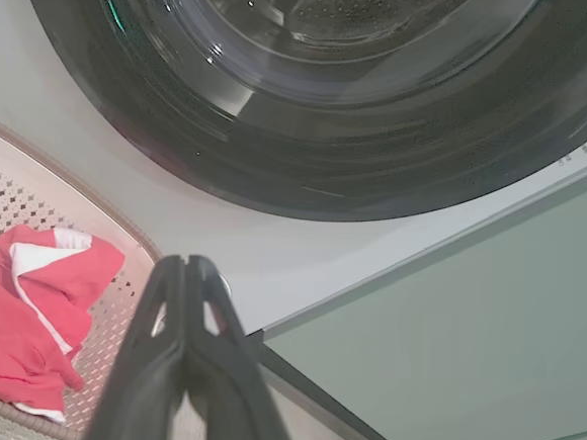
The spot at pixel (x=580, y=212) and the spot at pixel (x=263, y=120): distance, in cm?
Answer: 33 cm
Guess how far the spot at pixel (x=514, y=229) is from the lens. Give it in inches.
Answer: 22 in
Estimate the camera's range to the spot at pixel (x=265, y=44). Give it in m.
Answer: 0.47 m
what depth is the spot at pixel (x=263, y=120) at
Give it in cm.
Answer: 46 cm
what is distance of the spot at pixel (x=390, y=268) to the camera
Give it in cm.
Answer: 63 cm
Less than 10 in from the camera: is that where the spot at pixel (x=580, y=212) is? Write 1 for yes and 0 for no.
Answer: 0
